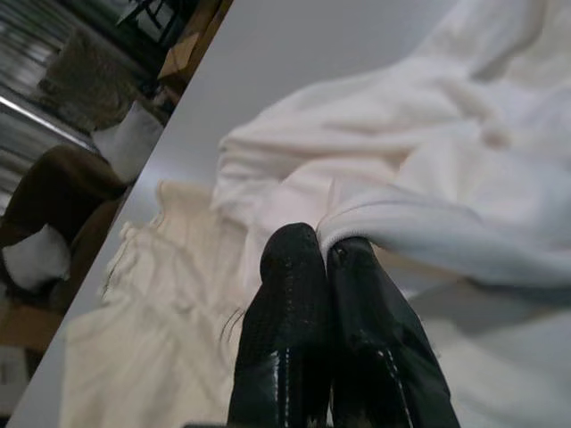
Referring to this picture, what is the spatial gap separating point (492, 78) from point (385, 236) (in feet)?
0.638

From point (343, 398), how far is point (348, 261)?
0.083 ft

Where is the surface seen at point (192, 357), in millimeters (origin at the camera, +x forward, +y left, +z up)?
(267, 71, -103)

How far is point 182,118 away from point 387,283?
60.0 centimetres

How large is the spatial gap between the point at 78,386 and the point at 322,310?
13.30 inches

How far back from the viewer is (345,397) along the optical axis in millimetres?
64

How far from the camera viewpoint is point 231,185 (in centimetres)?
32.5

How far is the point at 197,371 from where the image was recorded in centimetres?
25.9

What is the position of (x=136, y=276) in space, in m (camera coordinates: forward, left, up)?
(0.389, 0.164, -0.063)

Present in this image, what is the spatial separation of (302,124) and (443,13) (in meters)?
0.140

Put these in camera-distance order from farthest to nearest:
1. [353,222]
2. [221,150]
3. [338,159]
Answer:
[221,150] → [338,159] → [353,222]

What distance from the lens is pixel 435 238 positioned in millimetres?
83

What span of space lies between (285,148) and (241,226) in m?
0.083

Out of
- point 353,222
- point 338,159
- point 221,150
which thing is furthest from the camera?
point 221,150

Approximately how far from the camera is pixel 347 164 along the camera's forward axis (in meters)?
0.230

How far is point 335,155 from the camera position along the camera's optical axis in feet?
0.803

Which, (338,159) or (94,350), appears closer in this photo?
(338,159)

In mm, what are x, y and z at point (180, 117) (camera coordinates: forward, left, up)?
(614, 184, 173)

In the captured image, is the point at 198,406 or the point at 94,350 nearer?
the point at 198,406

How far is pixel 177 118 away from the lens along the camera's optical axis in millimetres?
621

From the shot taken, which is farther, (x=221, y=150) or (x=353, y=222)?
(x=221, y=150)

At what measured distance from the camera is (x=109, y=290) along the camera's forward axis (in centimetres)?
40.1

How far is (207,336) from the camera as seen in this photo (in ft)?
0.865
